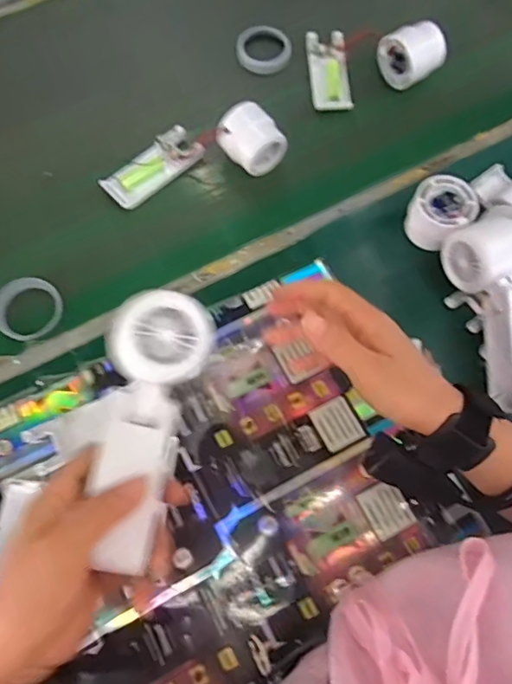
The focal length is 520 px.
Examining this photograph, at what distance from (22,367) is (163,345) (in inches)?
8.24

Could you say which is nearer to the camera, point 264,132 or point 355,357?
point 355,357

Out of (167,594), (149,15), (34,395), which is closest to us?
(167,594)

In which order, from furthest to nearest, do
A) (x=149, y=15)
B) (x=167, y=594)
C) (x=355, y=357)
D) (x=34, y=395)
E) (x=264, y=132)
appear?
1. (x=149, y=15)
2. (x=264, y=132)
3. (x=34, y=395)
4. (x=167, y=594)
5. (x=355, y=357)

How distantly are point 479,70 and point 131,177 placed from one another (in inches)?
16.15

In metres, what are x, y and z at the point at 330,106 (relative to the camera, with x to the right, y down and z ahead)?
(0.081, -0.255, 0.565)

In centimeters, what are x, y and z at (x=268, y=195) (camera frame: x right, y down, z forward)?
(1.4, -16.4, 58.2)

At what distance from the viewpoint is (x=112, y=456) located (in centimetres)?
30.9

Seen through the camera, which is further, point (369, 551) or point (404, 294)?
point (404, 294)

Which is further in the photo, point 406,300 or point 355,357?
point 406,300

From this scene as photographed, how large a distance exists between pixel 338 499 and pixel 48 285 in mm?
324

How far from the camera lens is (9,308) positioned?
48.4 cm

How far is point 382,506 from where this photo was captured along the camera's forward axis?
1.412 ft

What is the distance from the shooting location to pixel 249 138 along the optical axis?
0.512m

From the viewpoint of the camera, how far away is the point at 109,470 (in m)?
0.304

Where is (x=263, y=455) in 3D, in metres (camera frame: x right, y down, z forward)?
(0.006, 0.097, 0.443)

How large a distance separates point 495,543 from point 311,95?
1.587 ft

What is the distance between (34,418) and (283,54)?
1.557 feet

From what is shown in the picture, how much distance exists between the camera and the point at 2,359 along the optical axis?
47.0cm

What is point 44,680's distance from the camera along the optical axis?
0.264m

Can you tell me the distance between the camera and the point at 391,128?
0.594 meters

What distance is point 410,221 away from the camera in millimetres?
495

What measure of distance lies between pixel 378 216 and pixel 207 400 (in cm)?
24.4
